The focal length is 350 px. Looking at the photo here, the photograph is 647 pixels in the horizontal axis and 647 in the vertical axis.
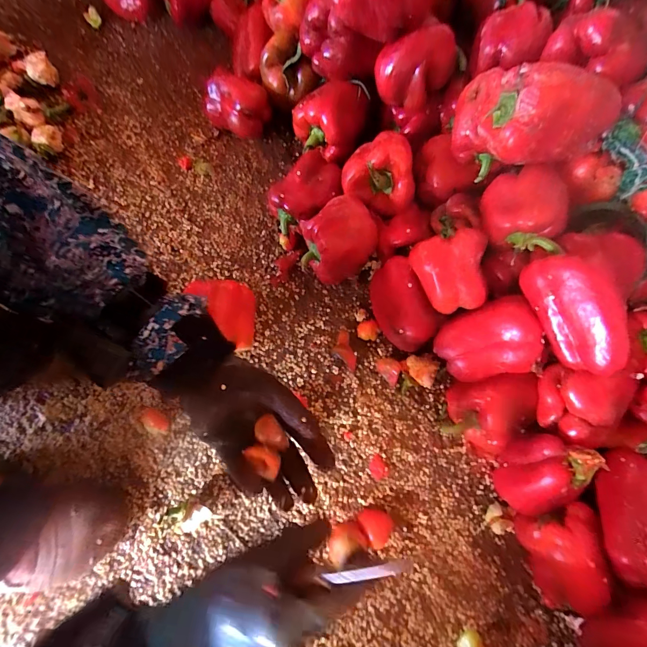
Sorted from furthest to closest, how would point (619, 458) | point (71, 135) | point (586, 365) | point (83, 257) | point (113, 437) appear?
point (71, 135)
point (113, 437)
point (619, 458)
point (586, 365)
point (83, 257)

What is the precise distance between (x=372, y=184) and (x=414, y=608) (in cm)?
51.6

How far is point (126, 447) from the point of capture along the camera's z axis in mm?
451

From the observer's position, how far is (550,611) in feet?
1.332

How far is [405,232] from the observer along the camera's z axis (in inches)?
18.14

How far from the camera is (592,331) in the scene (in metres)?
0.322

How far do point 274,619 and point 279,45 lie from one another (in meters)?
0.707

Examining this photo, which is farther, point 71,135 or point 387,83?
point 71,135

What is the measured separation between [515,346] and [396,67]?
1.235 ft

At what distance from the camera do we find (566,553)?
36.0cm

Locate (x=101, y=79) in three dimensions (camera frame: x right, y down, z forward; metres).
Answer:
(-0.410, -0.450, 0.653)

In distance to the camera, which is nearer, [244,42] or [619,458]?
[619,458]

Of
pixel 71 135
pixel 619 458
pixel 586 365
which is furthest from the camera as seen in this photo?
pixel 71 135

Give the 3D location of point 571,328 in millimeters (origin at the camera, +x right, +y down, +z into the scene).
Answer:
(235, 4, 336)

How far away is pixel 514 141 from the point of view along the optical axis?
13.89 inches

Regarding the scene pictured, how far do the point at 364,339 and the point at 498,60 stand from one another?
0.381m

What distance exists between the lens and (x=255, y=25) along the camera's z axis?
1.961ft

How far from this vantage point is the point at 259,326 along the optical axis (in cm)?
50.0

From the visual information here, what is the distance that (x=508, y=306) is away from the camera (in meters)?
0.381

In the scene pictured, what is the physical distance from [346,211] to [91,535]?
478 millimetres

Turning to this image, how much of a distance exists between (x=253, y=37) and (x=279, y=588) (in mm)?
777

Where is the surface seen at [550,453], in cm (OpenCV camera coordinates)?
(23.1, 13.2, 36.0)
